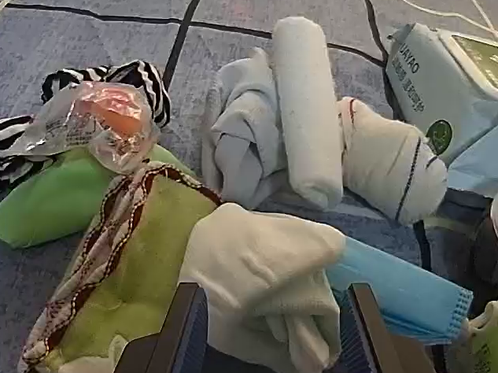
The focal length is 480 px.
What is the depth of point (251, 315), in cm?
16.4
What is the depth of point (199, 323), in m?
0.108
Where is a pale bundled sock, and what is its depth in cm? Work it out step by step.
Pixel: (392, 167)
Edge pixels: (341, 129), (442, 200)
Span in the image = sqrt((442 - 341)**2 + (200 - 129)**2) = 123 px
Physical span ~ 6.7 cm
Depth = focal length * physical span / span in the image = 480 * 6.7 / 123 = 26.1 cm
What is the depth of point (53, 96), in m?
0.222
